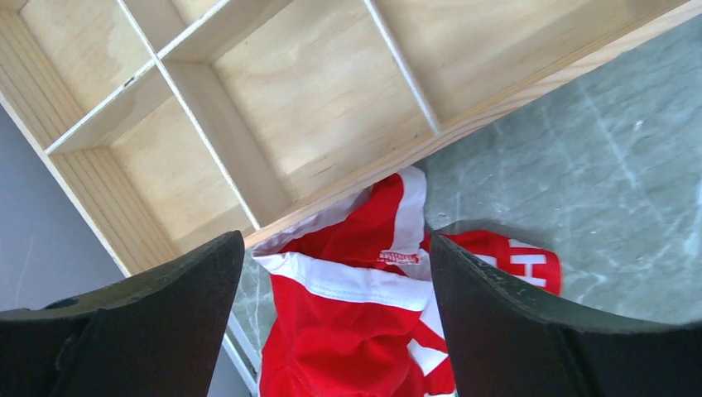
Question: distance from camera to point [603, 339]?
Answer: 1.9 inches

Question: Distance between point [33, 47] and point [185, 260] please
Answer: 10.0 inches

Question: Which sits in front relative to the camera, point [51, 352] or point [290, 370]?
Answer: point [51, 352]

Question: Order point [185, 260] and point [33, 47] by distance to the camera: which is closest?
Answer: point [185, 260]

